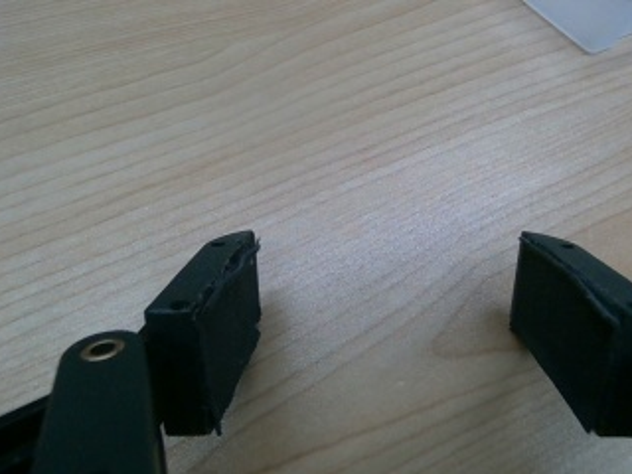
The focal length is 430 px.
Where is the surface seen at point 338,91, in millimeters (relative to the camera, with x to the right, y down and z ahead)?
(8, -49, 145)

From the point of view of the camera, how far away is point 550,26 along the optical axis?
159 millimetres

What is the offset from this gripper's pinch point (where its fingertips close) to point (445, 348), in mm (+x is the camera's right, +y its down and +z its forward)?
(13, 19, -13)

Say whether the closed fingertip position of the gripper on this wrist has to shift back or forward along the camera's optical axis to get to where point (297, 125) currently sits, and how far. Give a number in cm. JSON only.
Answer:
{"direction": "forward", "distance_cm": 2.6}

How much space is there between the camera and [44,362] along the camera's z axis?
0.10 meters

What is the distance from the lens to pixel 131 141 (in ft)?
0.45

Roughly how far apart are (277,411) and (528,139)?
0.356ft

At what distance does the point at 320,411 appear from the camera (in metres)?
0.09

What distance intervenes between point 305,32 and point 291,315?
11.2cm

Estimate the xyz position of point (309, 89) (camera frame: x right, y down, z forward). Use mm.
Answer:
(-2, -50, 146)

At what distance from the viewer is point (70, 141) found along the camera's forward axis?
0.457 feet

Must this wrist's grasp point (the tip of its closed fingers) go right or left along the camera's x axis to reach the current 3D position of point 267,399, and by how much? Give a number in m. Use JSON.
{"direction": "left", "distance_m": 0.028}

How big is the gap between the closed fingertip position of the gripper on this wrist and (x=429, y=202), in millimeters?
24

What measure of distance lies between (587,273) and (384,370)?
48 millimetres

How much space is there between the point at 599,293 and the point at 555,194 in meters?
0.06

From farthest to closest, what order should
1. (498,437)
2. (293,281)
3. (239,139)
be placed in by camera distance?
(239,139), (293,281), (498,437)

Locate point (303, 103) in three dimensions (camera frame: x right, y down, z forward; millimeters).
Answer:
(-4, -44, 143)

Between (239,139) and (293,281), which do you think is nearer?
(293,281)

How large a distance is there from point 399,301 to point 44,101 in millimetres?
135

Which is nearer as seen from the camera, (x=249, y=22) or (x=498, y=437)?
(x=498, y=437)

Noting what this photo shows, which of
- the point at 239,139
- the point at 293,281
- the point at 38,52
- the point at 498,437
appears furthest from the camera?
the point at 38,52

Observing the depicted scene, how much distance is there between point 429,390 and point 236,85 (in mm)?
115

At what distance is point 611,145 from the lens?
0.418 ft

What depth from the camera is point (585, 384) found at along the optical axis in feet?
0.22

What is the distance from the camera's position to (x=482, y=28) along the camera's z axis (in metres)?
0.16

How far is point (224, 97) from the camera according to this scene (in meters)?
0.15

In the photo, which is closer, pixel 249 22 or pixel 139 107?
pixel 139 107
